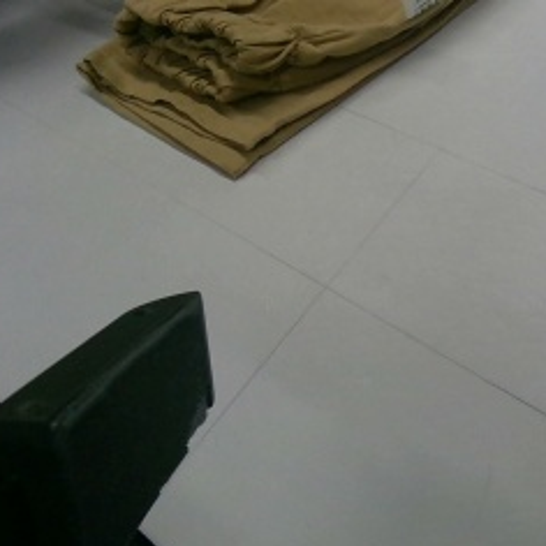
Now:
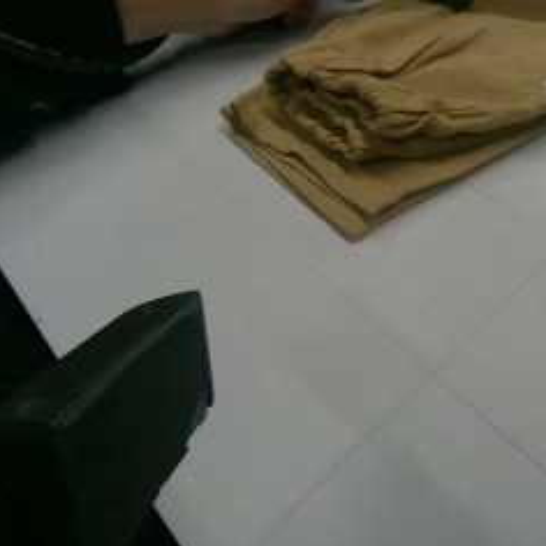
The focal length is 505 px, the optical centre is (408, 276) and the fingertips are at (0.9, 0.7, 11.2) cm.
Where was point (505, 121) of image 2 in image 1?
[370, 41]
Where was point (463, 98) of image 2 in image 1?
[327, 23]
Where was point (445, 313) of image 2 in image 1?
[333, 230]
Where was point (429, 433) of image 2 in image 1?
[329, 341]
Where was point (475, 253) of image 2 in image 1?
[357, 171]
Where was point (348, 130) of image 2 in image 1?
[212, 71]
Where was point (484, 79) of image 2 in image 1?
[346, 2]
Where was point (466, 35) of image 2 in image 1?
out of view
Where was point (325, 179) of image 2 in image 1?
[198, 122]
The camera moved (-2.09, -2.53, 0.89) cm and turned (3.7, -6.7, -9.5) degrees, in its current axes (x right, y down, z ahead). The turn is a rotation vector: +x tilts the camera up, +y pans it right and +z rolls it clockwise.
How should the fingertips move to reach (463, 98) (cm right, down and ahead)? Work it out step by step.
Same point in image 1: (327, 23)
Lens distortion: small
Corrected for the turn = (327, 23) rotated by (-3.7, 6.7, 9.5) degrees = (426, 59)
Parallax in y = 59 - 98 = -39 px
Pixels from centre = 59 - 276 = -217 px
Depth = (focal length * move down - pixels from centre * move ahead) / parallax = (505 * (-2.53) - (-217) * 0.89) / (-39) = (-1277.65 - (-193.13)) / (-39) = -1084.52 / (-39) = 27.8 cm
Right of the camera = (x - centre x) * depth / focal length = (463 - 408) * 27.8 / 505 = 3.0 cm
Down from the camera = (y - centre y) * depth / focal length = (98 - 276) * 27.8 / 505 = -9.8 cm
Offset = (right, down, depth) - fingertips = (3.0, -9.8, 27.8) - (0.9, 0.7, 11.2) = (2.1, -10.5, 16.6) cm
Would closing now pinch that exact spot? no
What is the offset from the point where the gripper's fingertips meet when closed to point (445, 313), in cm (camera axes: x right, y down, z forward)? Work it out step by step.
Same point in image 1: (333, 230)
Lens distortion: small
Corrected for the turn = (333, 230) rotated by (-3.7, 6.7, 9.5) degrees = (398, 256)
Parallax in y = 256 - 313 = -57 px
Pixels from centre = 256 - 276 = -20 px
Depth = (focal length * move down - pixels from centre * move ahead) / parallax = (505 * (-2.53) - (-20) * 0.89) / (-57) = (-1277.65 - (-17.8)) / (-57) = -1259.85 / (-57) = 22.1 cm
Right of the camera = (x - centre x) * depth / focal length = (445 - 408) * 22.1 / 505 = 1.6 cm
Down from the camera = (y - centre y) * depth / focal length = (313 - 276) * 22.1 / 505 = 1.6 cm
Offset = (right, down, depth) - fingertips = (1.6, 1.6, 22.1) - (0.9, 0.7, 11.2) = (0.7, 0.9, 10.9) cm
Would closing now pinch that exact spot? no
